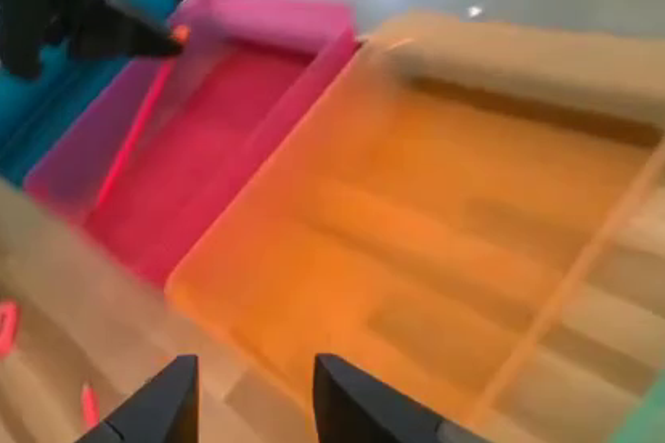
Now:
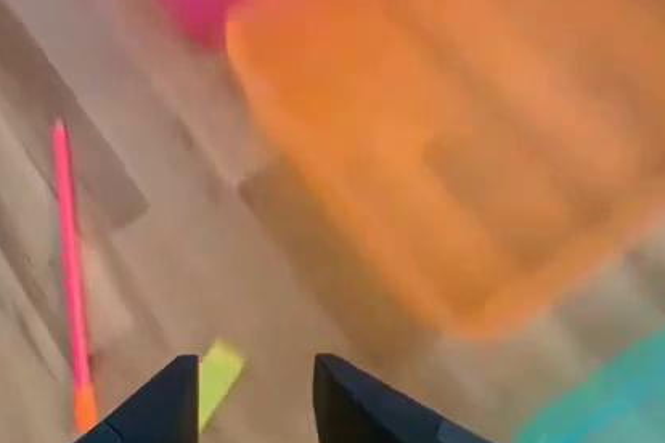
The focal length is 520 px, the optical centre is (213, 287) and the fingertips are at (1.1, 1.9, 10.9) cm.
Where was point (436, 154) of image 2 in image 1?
[377, 318]
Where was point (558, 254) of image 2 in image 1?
[502, 364]
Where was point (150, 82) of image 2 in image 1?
[149, 339]
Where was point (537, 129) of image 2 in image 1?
[451, 272]
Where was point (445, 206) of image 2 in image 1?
[396, 360]
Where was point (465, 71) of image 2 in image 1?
[379, 248]
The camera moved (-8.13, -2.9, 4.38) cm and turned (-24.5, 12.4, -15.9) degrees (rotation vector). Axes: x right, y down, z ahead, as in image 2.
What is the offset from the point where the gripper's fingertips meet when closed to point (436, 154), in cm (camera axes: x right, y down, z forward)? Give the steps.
In image 1: (377, 318)
Lens distortion: small
Corrected for the turn = (377, 318) rotated by (24.5, -12.4, 15.9) degrees = (281, 122)
Parallax in x = 281 − 436 = -155 px
Pixels from centre = 281 − 213 = 68 px
Depth = (focal length × move right − pixels from centre × move ahead) / parallax = (520 × (-8.13) − 68 × 4.38) / (-155) = (-4227.6 − 297.84) / (-155) = -4525.44 / (-155) = 29.2 cm
Right of the camera = (x − centre x) × depth / focal length = (436 − 213) × 29.2 / 520 = 12.5 cm
Down from the camera = (y − centre y) × depth / focal length = (154 − 287) × 29.2 / 520 = -7.5 cm
Offset = (right, down, depth) − fingertips = (12.5, -7.5, 29.2) − (1.1, 1.9, 10.9) = (11.4, -9.4, 18.3) cm
Is that point where the fingertips would close? no
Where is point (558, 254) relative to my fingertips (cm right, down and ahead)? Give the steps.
In image 1: (502, 364)
Lens distortion: small
Corrected for the turn = (502, 364) rotated by (24.5, -12.4, 15.9) degrees = (370, 199)
Parallax in x = 370 − 558 = -188 px
Pixels from centre = 370 − 213 = 157 px
Depth = (focal length × move right − pixels from centre × move ahead) / parallax = (520 × (-8.13) − 157 × 4.38) / (-188) = (-4227.6 − 687.66) / (-188) = -4915.26 / (-188) = 26.1 cm
Right of the camera ≈ 17.5 cm
Down from the camera ≈ -1.7 cm
Offset = (right, down, depth) − fingertips = (17.5, -1.7, 26.1) − (1.1, 1.9, 10.9) = (16.4, -3.6, 15.2) cm
Is that point where the fingertips would close? no
